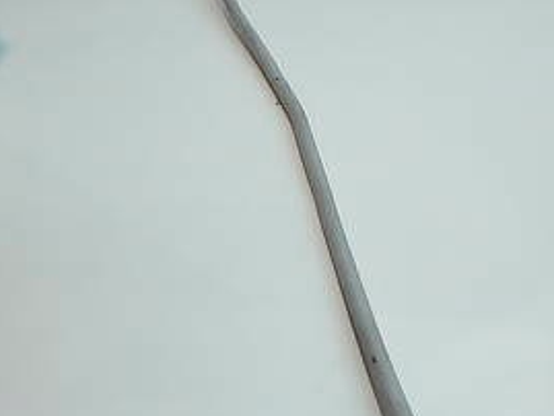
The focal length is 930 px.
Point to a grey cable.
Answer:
[332, 231]

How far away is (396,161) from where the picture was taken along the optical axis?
39.3 cm

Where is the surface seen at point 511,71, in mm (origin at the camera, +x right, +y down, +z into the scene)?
(115, -67, 448)

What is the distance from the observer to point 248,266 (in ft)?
1.142

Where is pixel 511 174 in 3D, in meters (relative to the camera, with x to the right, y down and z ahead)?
(0.096, -0.014, 0.377)

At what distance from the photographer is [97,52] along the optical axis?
509 mm

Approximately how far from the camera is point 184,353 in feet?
1.037

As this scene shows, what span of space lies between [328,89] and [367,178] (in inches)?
3.12

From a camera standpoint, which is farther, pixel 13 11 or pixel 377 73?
pixel 13 11

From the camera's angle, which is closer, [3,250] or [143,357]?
[143,357]

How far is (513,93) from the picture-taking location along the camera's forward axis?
0.429m

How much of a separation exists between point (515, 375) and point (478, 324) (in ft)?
0.082

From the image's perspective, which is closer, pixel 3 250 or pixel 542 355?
pixel 542 355

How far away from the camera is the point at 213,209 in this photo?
38.0 centimetres

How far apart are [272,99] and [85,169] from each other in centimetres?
9.4

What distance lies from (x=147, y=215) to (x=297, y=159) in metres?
0.068

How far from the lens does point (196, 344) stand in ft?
1.043

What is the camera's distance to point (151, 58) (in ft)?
1.627
